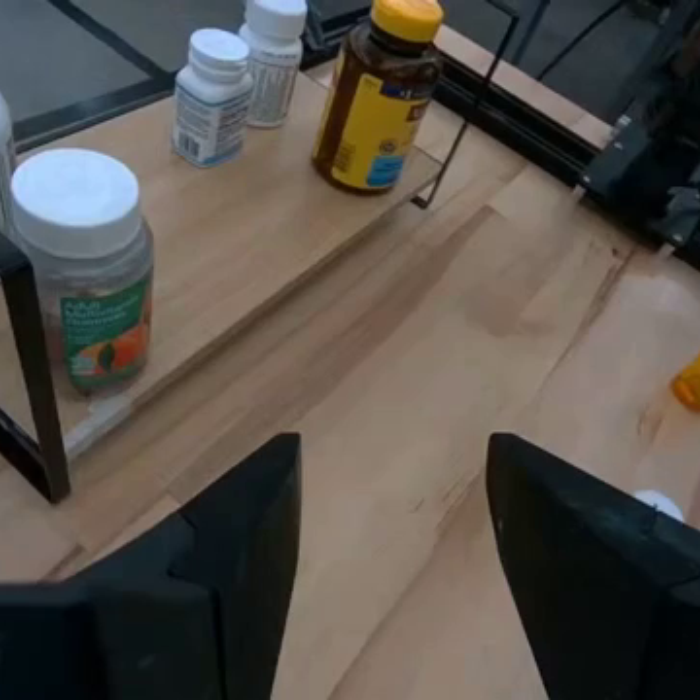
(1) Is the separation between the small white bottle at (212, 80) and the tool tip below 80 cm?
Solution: yep
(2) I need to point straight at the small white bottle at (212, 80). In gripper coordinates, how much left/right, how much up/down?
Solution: 9.9 cm left; 8.5 cm up
